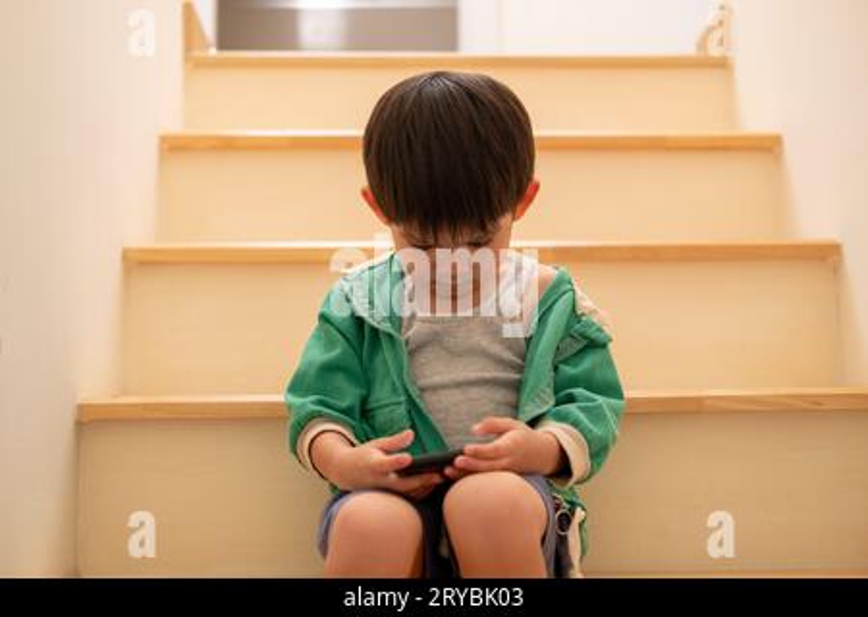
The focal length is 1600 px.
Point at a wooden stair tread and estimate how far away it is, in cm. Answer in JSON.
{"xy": [541, 245], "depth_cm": 216.6}
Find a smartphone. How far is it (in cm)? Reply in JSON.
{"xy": [431, 463], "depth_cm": 161.3}
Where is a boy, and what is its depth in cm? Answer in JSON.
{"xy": [452, 357], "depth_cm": 177.6}
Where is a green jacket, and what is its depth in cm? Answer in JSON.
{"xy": [390, 392], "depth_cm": 175.2}
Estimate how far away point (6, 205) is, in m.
1.735
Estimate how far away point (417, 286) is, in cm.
178.6
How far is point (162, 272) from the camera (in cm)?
218.3
